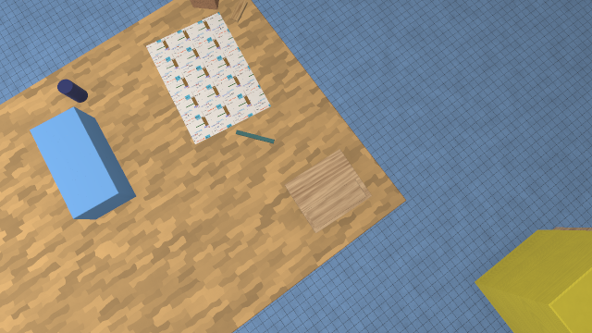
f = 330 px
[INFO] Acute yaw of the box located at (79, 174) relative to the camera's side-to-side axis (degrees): 59 degrees
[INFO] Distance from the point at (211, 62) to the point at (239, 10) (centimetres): 15.8 cm
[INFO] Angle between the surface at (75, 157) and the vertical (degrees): 90 degrees
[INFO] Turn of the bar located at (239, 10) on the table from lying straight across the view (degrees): 67 degrees
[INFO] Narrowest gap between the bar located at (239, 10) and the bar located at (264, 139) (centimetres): 29.4 cm
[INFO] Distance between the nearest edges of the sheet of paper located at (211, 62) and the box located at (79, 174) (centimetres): 17.9 cm
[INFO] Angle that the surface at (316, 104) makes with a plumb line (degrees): 90 degrees
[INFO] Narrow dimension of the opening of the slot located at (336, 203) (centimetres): 4.9 cm
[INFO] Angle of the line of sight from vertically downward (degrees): 10 degrees
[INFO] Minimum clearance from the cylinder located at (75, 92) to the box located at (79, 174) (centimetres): 5.4 cm
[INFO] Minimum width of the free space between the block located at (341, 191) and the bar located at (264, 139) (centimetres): 10.2 cm
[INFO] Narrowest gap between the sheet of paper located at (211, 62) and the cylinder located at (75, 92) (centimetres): 18.0 cm
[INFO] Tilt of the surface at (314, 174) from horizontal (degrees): 0 degrees
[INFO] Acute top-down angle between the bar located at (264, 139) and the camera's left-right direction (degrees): 15 degrees
